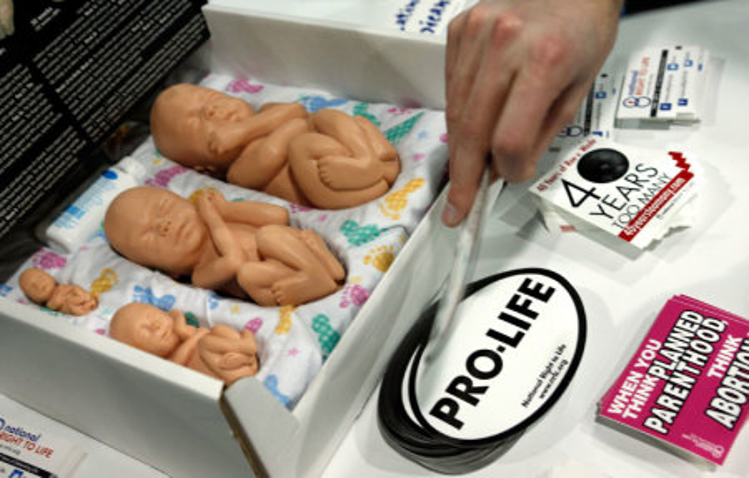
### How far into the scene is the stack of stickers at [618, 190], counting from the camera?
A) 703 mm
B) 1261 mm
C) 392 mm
A)

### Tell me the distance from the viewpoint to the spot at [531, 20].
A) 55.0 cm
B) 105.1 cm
A)

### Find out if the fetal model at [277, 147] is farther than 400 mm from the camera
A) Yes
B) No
A)

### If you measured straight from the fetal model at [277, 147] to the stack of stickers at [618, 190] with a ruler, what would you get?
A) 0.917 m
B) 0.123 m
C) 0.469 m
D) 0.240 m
D)

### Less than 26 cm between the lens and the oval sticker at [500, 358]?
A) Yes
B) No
B)

